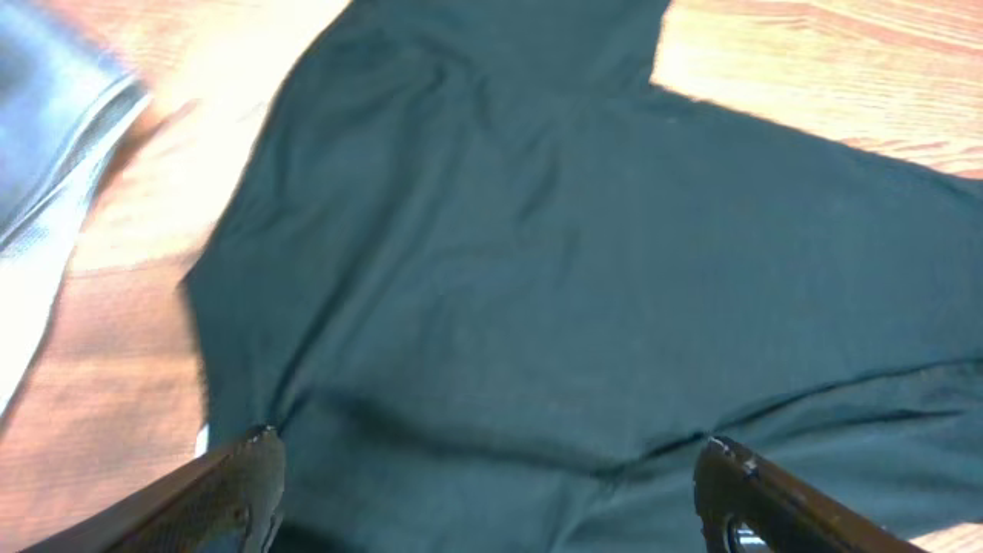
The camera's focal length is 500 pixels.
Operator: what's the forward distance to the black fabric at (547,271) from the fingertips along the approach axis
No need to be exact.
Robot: Roughly 20 centimetres
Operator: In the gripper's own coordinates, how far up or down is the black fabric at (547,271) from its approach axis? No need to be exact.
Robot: Down 5 centimetres
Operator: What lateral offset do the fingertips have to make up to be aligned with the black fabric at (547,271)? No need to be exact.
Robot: Right 3 centimetres
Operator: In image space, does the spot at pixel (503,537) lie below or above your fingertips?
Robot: Below
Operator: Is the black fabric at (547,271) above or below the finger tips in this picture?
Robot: Above
